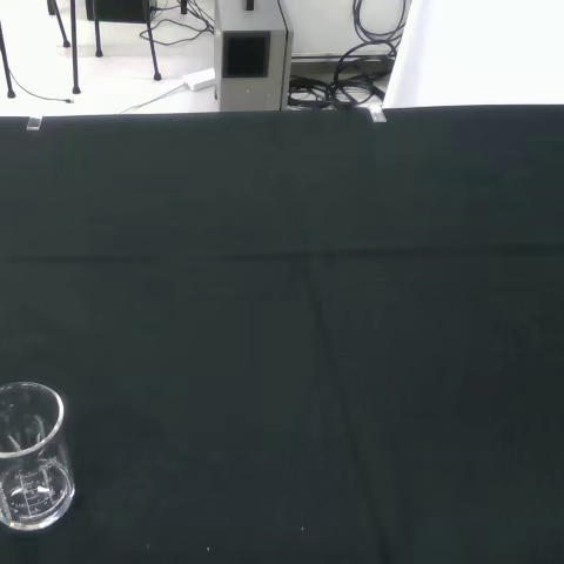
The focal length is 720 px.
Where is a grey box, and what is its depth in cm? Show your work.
Location: (249, 53)
Opposite edges: (215, 55), (290, 55)
Size in pixels = 290 - 215 = 75 px
True size ~ 23.9 cm
Distance = focal length * true size / size in pixels = 720 * 23.9 / 75 = 229.4 cm
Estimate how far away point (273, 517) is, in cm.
55.6
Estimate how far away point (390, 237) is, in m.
0.828
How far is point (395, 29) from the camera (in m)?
2.608
